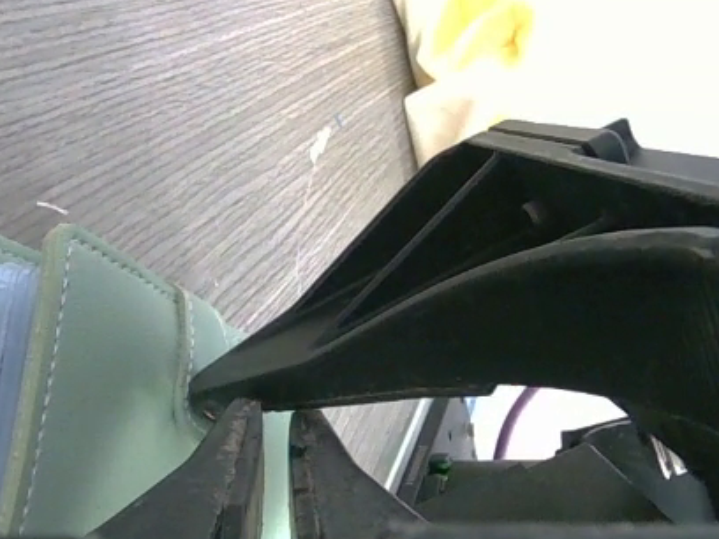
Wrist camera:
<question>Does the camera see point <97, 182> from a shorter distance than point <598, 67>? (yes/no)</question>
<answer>yes</answer>
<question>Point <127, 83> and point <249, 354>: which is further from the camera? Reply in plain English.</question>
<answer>Point <127, 83> is further away.</answer>
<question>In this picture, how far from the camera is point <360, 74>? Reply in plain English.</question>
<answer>Its depth is about 385 mm.</answer>
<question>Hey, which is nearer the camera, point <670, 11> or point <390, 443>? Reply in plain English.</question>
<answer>It's point <390, 443>.</answer>
